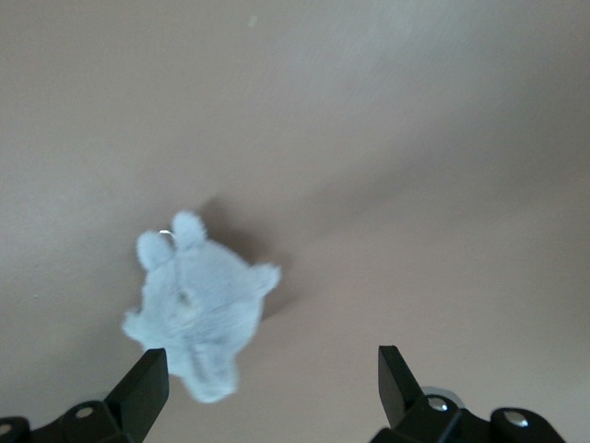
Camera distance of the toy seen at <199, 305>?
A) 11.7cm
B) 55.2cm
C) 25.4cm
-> C) 25.4cm
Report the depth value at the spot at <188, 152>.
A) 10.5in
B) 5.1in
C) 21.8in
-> A) 10.5in
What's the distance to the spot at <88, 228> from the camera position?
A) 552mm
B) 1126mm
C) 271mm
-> C) 271mm
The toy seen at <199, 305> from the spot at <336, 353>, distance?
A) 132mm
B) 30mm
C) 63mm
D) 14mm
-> A) 132mm
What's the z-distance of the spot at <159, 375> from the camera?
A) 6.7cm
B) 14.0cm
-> B) 14.0cm
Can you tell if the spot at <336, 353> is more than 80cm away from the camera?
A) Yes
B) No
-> B) No
